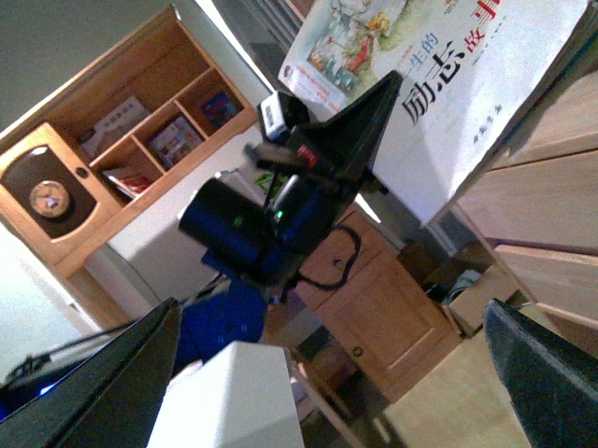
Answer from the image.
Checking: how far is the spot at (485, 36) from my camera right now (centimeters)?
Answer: approx. 21.9 centimeters
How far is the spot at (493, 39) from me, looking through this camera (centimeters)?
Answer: approx. 21.6 centimeters
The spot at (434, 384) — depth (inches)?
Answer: approx. 56.5 inches
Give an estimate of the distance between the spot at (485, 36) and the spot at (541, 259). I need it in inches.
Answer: approx. 19.2 inches
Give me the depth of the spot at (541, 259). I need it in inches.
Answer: approx. 23.1 inches
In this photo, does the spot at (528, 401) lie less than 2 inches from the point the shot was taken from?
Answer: no
